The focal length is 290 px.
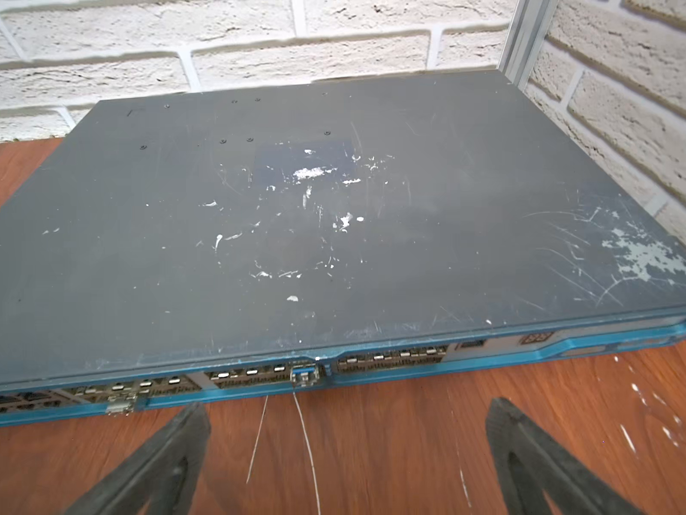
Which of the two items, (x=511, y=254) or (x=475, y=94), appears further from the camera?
(x=475, y=94)

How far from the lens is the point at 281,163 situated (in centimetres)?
23.9

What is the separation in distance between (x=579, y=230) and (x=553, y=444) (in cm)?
15.9

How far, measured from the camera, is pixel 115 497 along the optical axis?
62 mm

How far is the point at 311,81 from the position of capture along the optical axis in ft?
1.263

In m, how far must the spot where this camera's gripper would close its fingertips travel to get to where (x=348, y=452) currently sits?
0.072

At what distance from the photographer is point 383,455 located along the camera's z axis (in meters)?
0.150

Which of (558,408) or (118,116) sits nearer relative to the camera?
(558,408)

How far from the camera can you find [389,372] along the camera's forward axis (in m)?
0.163

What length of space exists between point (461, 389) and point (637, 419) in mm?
93

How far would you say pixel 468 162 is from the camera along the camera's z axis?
0.752 feet

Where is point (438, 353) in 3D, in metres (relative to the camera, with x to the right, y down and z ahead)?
(0.051, 0.047, 0.153)

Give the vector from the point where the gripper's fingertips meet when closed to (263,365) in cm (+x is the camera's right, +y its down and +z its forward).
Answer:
(-4.1, -0.1, 4.6)

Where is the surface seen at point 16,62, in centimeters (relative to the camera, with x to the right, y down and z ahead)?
(-37.3, -20.8, 33.4)

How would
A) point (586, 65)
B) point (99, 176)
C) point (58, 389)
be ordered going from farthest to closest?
point (586, 65) > point (99, 176) > point (58, 389)

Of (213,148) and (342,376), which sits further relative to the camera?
(213,148)

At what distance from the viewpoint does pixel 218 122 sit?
28.9 centimetres

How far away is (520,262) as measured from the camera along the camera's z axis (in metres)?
0.165

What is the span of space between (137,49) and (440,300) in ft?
1.399

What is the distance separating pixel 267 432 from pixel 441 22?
0.446 metres

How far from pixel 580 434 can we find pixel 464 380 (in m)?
0.060

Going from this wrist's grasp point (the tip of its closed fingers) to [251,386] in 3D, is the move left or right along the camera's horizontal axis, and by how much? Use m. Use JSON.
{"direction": "left", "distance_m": 0.052}

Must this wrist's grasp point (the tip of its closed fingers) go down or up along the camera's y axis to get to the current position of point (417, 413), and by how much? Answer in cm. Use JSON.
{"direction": "down", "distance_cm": 3.2}

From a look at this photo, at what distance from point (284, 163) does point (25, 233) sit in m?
0.182

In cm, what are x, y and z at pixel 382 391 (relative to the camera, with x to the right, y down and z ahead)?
(2.3, 7.3, 16.9)

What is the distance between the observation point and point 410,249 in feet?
0.575

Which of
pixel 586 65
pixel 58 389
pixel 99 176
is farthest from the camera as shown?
pixel 586 65
